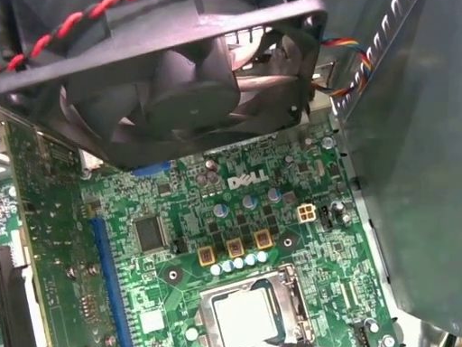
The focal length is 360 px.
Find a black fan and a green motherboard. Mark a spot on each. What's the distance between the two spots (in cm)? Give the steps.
Black fan: pixel (178, 77), depth ≈ 12.2 cm
Green motherboard: pixel (230, 253), depth ≈ 22.2 cm
Offset across the image ≈ 7.3 cm
Depth offset = 22.2 - 12.2 = 10.0 cm
Distance = sqrt(offset across the image^2 + depth offset^2) = sqrt(7.3^2 + 10.0^2) = 12.4 cm
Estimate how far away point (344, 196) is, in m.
0.236
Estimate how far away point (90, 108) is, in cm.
13.4
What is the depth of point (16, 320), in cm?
15.4
